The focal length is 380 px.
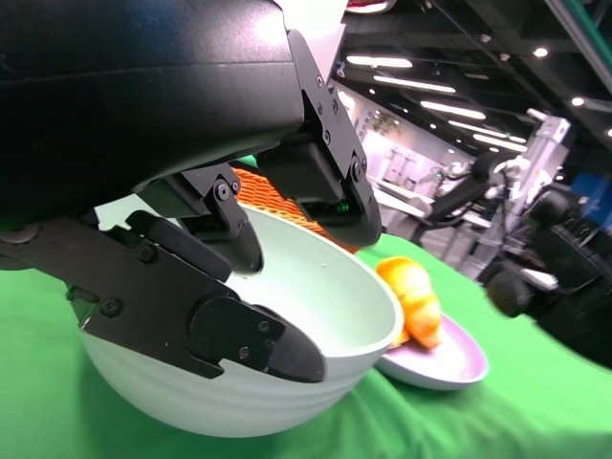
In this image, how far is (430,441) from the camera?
10.85 inches

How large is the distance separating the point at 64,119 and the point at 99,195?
15 mm

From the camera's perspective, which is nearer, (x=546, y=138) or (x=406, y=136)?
(x=546, y=138)

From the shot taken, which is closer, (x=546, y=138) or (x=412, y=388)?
(x=412, y=388)

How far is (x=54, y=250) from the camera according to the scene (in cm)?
7.8

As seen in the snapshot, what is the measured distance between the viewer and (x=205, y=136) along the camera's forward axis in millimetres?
81

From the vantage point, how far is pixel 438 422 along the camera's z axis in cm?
30.1

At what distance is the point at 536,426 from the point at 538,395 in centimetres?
7.3

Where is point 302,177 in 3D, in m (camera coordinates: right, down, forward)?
(-0.004, -0.021, 0.151)

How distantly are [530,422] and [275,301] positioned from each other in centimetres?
27.6

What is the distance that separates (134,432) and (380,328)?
0.158 m

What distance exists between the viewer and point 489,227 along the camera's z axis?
262.8 centimetres

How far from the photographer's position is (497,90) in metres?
5.603

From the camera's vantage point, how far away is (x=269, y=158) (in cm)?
14.7

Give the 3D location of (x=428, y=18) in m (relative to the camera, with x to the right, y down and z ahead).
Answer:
(1.557, -2.827, 4.942)

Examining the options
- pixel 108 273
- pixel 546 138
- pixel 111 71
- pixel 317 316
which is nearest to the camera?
pixel 111 71

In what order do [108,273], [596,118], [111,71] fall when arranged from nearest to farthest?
[111,71]
[108,273]
[596,118]

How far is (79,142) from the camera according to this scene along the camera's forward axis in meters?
0.065

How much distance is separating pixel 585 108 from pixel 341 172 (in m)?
6.617

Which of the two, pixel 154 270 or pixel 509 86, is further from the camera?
pixel 509 86

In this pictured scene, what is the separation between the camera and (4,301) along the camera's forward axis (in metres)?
0.250

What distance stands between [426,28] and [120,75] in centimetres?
579.0

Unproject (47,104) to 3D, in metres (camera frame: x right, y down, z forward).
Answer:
(-0.043, -0.021, 0.060)
